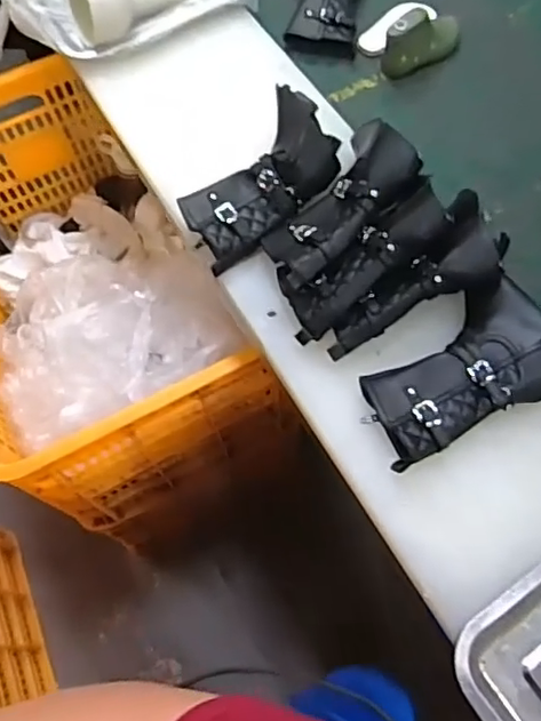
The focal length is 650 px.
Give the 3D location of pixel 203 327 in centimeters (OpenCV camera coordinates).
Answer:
(-8.6, -4.5, 84.2)

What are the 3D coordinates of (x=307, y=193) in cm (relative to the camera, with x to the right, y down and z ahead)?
(4.1, -18.5, 70.2)

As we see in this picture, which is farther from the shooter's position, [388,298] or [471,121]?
[471,121]

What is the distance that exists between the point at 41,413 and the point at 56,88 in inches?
21.25

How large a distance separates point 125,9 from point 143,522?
37.99 inches

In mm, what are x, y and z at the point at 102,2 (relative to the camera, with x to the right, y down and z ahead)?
(-200, -430, 759)

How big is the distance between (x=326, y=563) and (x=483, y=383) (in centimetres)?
73.9

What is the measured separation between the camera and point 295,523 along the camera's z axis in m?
1.284

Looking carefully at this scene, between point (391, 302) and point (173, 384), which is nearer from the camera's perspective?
point (391, 302)

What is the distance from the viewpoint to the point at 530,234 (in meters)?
0.816

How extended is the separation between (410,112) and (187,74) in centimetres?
30.2

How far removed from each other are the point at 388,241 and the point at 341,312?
0.082 metres

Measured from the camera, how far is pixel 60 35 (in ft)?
2.746

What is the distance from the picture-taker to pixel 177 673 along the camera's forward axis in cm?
129.9

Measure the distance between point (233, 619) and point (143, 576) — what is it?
0.664ft

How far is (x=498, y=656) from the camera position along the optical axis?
55.0cm

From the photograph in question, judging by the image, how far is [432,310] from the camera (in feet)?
2.201

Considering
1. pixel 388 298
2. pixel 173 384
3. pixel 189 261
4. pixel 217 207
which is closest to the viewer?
pixel 388 298

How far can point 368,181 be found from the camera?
0.634 m

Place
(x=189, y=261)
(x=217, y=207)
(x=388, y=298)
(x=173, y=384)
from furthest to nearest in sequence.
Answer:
(x=189, y=261) → (x=173, y=384) → (x=217, y=207) → (x=388, y=298)

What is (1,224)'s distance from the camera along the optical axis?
1.187 metres

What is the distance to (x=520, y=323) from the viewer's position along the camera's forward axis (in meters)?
0.632

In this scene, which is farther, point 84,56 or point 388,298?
point 84,56
